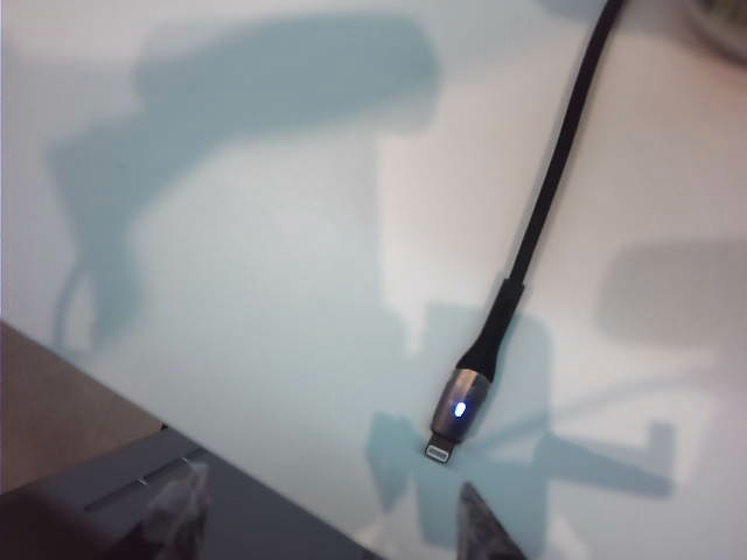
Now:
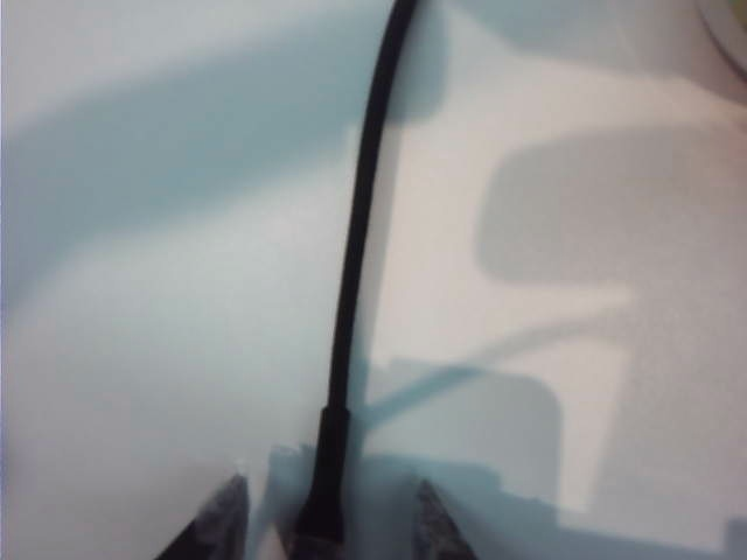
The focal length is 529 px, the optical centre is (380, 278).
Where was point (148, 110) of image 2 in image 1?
[286, 31]
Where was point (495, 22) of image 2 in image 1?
out of view
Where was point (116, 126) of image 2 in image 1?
[261, 42]
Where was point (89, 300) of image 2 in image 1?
[223, 168]
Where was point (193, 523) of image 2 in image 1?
on the gripper
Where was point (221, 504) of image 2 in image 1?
on the gripper
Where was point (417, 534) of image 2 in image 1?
on the gripper
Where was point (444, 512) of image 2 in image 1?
on the gripper
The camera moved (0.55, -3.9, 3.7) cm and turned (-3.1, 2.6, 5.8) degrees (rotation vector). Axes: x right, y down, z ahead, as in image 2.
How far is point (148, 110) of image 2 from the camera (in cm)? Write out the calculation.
In image 1: (286, 31)
Lens distortion: small
Without the rotation = (286, 31) rotated by (3.1, -2.6, -5.8) degrees = (231, 5)
Parallax in y = 5 - 110 = -105 px
Pixels from centre = 5 - 278 = -273 px
Depth = (focal length · move down - pixels from centre · move ahead) / parallax = (529 · (-3.9) - (-273) · 3.7) / (-105) = (-2063.1 - (-1010.1)) / (-105) = -1053 / (-105) = 10.0 cm
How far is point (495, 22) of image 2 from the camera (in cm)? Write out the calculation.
In image 1: out of view, so can't triangulate
Depth by eye ≈ 8.9 cm
